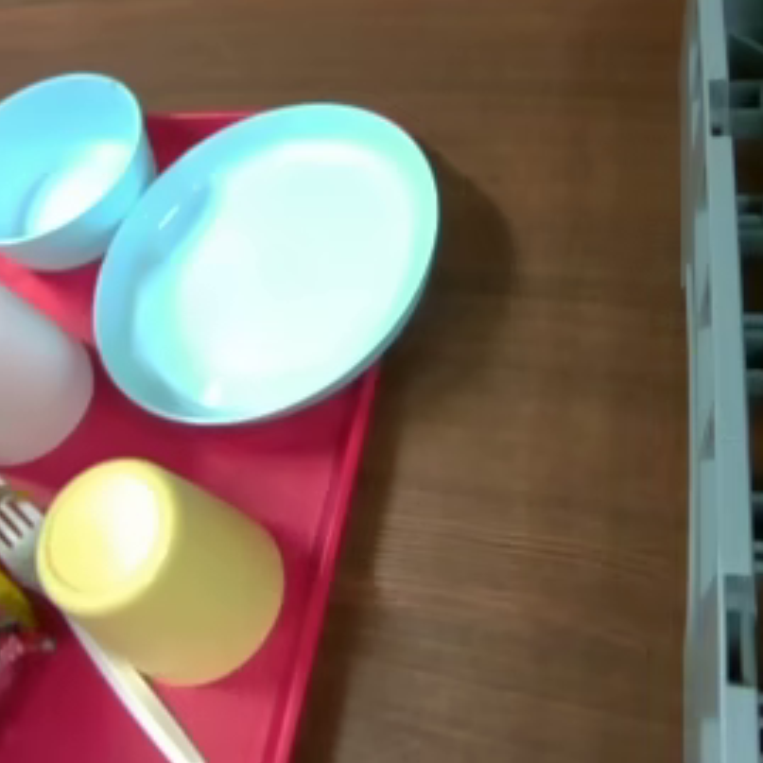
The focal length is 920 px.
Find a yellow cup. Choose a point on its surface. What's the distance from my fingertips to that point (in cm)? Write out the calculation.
Where the fingertips would meet: pixel (409, 610), depth ≈ 9.5 cm
Yellow cup: pixel (157, 560), depth ≈ 31.2 cm
Forward = object depth - fingertip depth = 31.2 - 9.5 = 21.7 cm
Right of the fingertips ≈ -8.6 cm
Down from the fingertips ≈ 6.3 cm
Straight-line distance = √(forward² + right² + down²) = √(21.7² + (-8.6)² + 6.3²) = 24.2 cm
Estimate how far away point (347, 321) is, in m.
0.438
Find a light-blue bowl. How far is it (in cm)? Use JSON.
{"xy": [52, 165], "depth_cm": 54.3}
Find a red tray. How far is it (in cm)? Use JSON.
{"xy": [58, 733], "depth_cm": 37.0}
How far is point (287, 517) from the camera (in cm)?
39.9
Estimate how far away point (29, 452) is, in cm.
43.5
